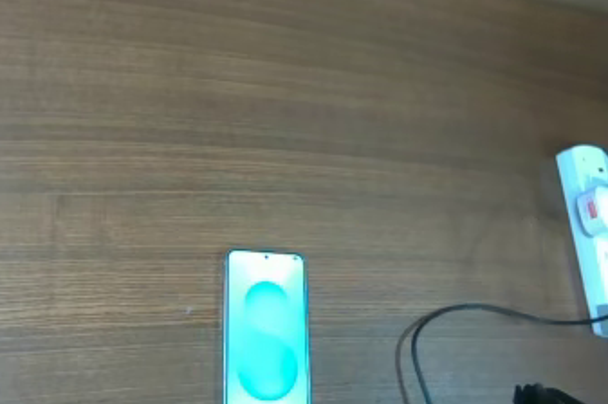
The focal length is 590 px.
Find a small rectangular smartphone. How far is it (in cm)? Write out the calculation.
Pixel: (264, 302)
Edge pixels: (224, 342), (307, 342)
Size in the image = 307 - 224 = 83 px
True size ≈ 7.0 cm
Distance from the camera = focal length * true size / size in the image = 590 * 7.0 / 83 = 49.8 cm
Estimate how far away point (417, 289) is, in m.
0.543
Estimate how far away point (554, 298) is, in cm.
59.5
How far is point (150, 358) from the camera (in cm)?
44.5
